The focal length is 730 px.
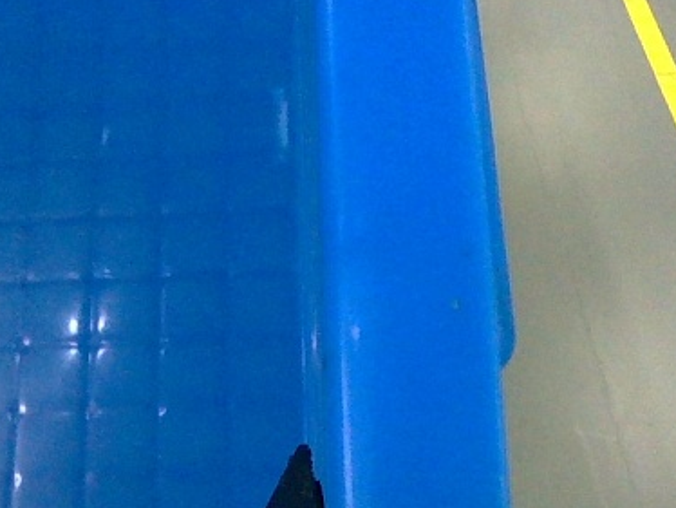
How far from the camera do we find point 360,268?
68mm

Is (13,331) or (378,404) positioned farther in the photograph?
(13,331)

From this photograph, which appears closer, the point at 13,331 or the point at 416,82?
the point at 416,82

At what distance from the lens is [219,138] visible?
0.249m

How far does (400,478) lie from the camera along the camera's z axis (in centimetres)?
6.4

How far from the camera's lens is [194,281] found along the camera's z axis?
0.759 feet

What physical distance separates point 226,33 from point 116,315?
0.109 meters

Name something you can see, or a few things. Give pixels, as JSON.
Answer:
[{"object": "grey floor", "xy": [620, 212]}]

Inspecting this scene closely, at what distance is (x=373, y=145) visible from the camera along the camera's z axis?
0.071 metres

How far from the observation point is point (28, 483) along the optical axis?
8.24 inches

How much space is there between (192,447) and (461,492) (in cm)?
16.6

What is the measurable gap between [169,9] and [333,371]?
0.229 meters

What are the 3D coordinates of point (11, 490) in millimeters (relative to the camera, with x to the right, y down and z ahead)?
(-98, 71, 208)

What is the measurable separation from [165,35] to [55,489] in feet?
0.521

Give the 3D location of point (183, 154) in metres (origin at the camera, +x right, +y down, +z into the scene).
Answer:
(-0.052, -0.033, 0.245)

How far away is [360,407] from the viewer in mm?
66

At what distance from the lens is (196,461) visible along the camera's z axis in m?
0.215
